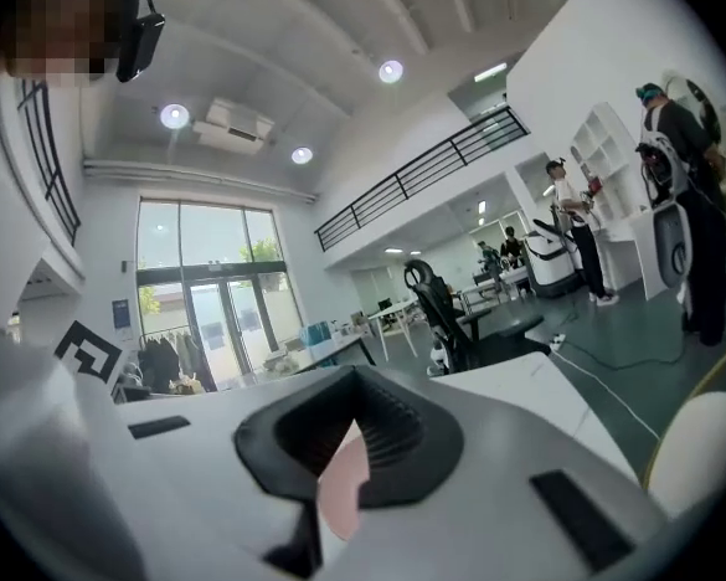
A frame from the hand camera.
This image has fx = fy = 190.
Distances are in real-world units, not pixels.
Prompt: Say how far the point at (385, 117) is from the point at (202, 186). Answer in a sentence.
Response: The estimated distance from the point at (202, 186) to the point at (385, 117) is 4.94 m.

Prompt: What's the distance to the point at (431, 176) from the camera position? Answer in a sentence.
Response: The camera sees the point at (431, 176) at a depth of 3.61 m.

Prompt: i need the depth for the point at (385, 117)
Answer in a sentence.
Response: Along the camera's viewing axis, the point at (385, 117) is 3.78 m out.

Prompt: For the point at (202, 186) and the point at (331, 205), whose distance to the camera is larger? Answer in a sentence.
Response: Of the point at (202, 186) and the point at (331, 205), the more remote from the camera is the point at (331, 205).

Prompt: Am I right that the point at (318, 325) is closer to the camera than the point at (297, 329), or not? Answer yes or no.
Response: Yes

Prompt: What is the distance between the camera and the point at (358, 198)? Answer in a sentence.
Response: The point at (358, 198) lies at roughly 4.65 m from the camera.

